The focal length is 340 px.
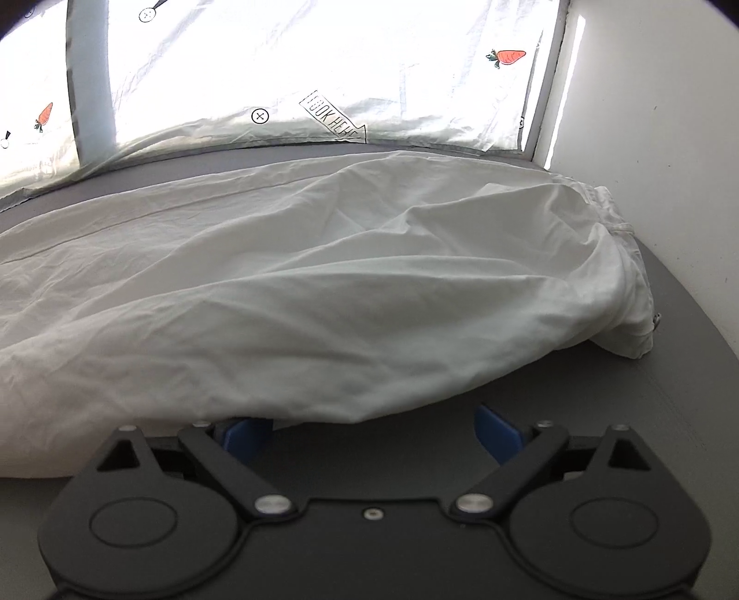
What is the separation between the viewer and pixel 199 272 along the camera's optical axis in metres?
0.201

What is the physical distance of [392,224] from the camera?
0.759 feet

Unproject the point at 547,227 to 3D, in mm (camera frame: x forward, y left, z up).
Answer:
(217, -121, 67)

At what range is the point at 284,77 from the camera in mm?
429

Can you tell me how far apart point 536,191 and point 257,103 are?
1.530 ft

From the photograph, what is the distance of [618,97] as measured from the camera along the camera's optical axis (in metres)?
0.354

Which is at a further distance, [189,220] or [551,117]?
[551,117]

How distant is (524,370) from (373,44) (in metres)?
0.524

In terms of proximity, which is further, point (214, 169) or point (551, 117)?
point (551, 117)

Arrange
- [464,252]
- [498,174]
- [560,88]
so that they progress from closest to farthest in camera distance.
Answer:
[464,252] → [498,174] → [560,88]

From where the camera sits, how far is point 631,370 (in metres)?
0.219

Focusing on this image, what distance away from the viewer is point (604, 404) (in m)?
0.194

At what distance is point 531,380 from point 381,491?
0.120m

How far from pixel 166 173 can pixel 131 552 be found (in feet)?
1.681

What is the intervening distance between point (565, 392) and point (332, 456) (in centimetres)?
15.3

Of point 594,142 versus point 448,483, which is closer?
point 448,483

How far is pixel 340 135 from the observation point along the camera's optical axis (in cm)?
50.5

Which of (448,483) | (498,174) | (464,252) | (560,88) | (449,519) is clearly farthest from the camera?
(560,88)

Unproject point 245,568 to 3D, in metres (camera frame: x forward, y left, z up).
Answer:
(0.039, 0.020, -0.037)

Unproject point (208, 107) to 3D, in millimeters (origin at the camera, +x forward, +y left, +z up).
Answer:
(430, 275, 349)

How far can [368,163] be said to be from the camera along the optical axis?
281 millimetres

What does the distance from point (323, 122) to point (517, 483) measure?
0.581m

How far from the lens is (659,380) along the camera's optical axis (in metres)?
0.214
